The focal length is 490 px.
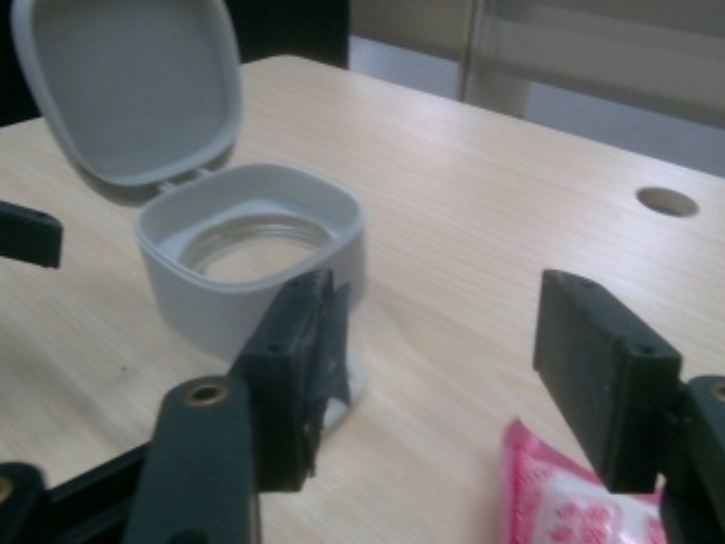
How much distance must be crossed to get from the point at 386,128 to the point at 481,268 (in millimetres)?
246

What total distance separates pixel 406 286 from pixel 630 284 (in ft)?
0.497

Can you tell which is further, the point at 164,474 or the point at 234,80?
the point at 234,80

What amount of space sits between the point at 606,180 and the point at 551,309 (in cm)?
39.9

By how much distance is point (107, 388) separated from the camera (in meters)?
0.256

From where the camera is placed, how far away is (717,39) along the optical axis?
1342 millimetres

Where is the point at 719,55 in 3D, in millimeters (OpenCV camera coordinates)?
(1036, -629, 1359)

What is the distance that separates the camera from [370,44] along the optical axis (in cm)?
218.6

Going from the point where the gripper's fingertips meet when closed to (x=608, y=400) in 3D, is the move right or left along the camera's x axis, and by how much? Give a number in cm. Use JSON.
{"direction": "right", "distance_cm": 2.2}

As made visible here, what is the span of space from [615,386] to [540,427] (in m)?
0.181

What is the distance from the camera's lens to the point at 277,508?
0.206 meters

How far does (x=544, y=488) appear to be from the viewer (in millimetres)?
178

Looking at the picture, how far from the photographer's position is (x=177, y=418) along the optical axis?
0.063 metres

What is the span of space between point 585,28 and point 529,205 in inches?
56.79

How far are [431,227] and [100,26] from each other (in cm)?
25.2

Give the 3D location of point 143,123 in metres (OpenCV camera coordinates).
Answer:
(-0.084, -0.057, 0.194)

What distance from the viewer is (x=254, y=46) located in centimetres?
116.7

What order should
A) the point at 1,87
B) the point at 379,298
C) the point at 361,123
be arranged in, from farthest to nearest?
the point at 1,87 → the point at 361,123 → the point at 379,298

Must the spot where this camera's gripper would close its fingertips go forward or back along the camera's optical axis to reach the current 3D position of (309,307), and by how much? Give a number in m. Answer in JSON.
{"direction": "back", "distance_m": 0.026}

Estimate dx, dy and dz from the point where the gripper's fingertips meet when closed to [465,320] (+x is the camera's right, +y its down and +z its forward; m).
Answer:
(0.047, 0.023, 0.181)

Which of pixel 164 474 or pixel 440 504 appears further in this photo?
pixel 440 504

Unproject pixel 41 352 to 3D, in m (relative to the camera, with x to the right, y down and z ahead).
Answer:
(-0.173, 0.043, 0.275)

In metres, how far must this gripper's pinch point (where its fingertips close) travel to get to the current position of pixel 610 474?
0.051

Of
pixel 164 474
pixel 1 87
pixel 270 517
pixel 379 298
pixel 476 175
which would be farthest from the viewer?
pixel 1 87

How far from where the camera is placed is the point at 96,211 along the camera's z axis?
386 mm

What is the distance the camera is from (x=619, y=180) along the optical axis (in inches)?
17.19

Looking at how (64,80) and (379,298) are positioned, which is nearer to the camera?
(64,80)
